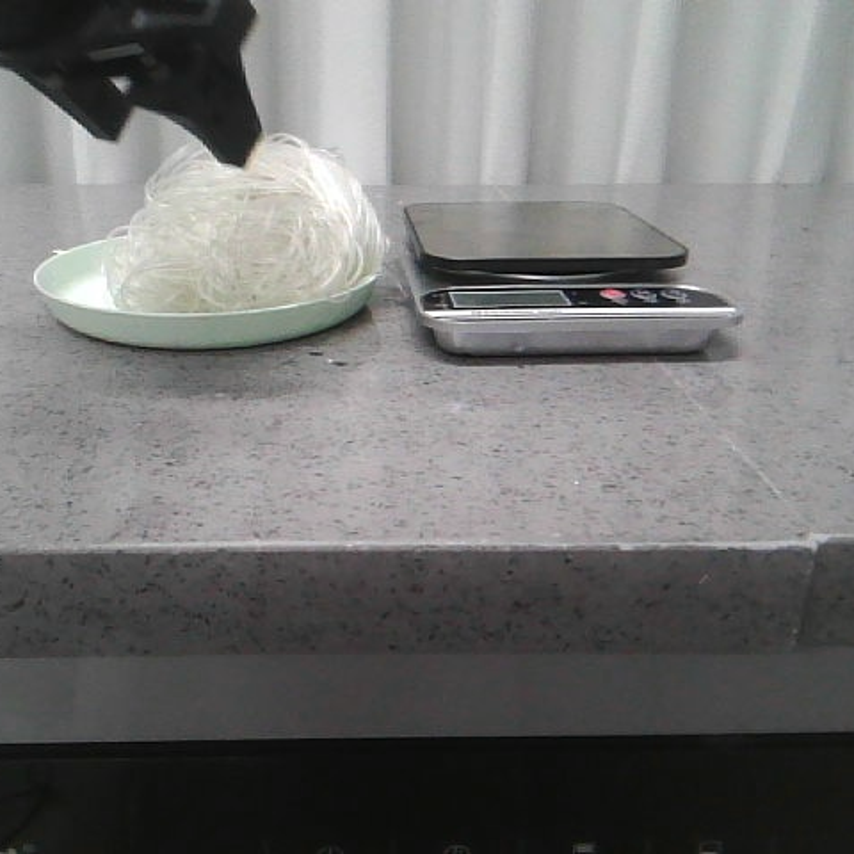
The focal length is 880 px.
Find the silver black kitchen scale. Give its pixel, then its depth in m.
(550, 278), 0.432 m
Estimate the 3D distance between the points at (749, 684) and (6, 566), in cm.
24.9
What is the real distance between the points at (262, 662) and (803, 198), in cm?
78.8
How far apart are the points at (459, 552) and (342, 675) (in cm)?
7.1
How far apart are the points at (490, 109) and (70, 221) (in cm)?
46.0
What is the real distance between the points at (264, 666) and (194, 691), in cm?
2.6
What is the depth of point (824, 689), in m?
0.306
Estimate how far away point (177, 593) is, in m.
0.264
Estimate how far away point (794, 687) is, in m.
0.304
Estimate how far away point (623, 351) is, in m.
0.393
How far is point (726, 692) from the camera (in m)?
0.305
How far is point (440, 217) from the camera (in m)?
0.927
